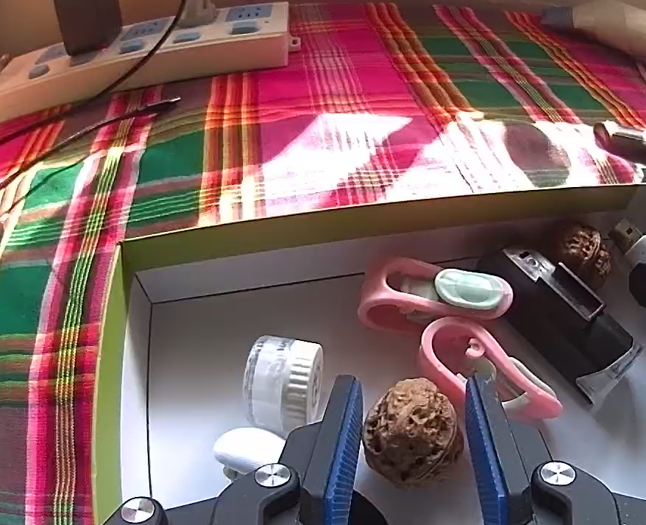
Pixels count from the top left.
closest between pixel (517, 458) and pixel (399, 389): pixel (517, 458)
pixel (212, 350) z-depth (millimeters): 153
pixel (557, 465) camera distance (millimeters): 72
